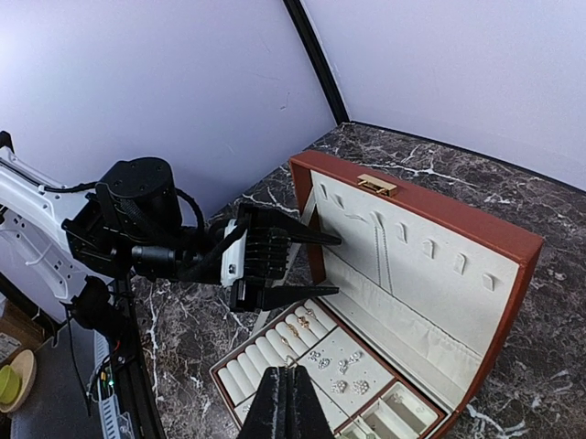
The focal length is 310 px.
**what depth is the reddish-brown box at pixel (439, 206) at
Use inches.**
About 7.3 in from the camera.

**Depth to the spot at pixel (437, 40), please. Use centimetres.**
Somewhere near 45.1 cm.

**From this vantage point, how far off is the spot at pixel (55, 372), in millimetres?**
543 mm, roughly.

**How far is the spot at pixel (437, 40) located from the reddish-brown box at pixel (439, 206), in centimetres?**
Straight line: 44.5 cm.

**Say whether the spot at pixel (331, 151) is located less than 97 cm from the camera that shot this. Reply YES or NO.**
YES

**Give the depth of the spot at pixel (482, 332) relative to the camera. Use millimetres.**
180 mm or so.

